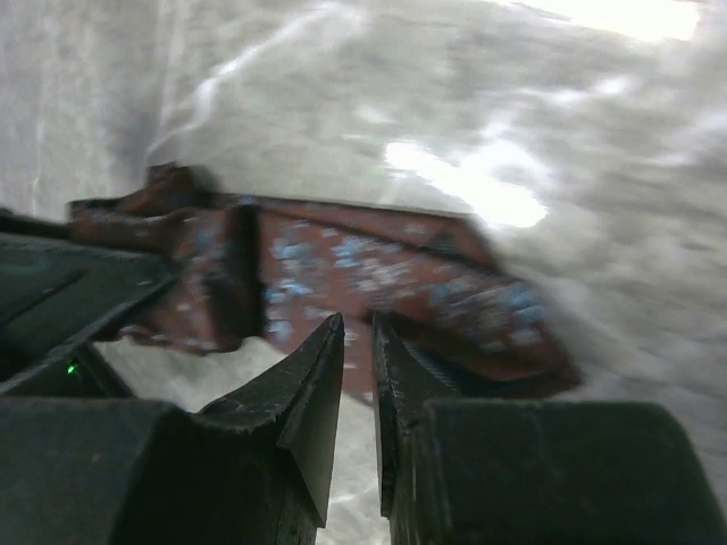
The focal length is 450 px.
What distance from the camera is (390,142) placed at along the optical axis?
5.58 inches

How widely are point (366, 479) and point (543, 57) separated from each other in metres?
0.18

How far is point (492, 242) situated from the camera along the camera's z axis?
5.11 inches

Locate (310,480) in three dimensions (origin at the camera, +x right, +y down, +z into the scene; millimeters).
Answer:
(-12, 41, 86)

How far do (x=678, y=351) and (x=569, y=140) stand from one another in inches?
2.28

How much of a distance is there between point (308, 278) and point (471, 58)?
0.311ft

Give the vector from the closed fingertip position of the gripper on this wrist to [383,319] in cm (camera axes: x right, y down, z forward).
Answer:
(0.9, -0.3, -0.9)

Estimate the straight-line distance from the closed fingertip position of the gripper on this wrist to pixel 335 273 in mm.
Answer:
22

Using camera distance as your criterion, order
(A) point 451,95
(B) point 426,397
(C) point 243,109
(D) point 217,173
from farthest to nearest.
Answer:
1. (D) point 217,173
2. (C) point 243,109
3. (A) point 451,95
4. (B) point 426,397

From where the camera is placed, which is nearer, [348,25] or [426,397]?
[426,397]

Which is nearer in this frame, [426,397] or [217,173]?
[426,397]

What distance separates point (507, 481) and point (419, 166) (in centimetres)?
11.7

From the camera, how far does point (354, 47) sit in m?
0.14

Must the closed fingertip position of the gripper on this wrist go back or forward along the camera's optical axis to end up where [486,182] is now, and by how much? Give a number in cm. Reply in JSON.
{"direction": "back", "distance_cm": 2.4}

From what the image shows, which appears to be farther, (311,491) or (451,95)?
(451,95)

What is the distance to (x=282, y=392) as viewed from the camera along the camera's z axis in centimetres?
8.3

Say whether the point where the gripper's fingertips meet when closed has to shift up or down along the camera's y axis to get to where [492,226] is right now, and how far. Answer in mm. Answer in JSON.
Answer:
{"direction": "up", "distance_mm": 31}

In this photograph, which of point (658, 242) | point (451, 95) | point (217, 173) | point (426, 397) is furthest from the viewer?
point (217, 173)

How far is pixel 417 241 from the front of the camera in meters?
0.14

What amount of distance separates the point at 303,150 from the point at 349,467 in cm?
14.2

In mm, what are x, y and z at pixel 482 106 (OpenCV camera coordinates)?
(30, -44, 120)

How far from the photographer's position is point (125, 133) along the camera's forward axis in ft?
0.82

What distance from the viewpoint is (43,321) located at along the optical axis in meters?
0.19

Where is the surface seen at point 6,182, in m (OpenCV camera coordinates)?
(-0.353, -0.085, 0.425)

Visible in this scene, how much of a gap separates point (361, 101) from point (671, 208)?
3.66 inches

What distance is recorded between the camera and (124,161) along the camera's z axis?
259mm

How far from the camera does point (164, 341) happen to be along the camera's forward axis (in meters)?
0.21
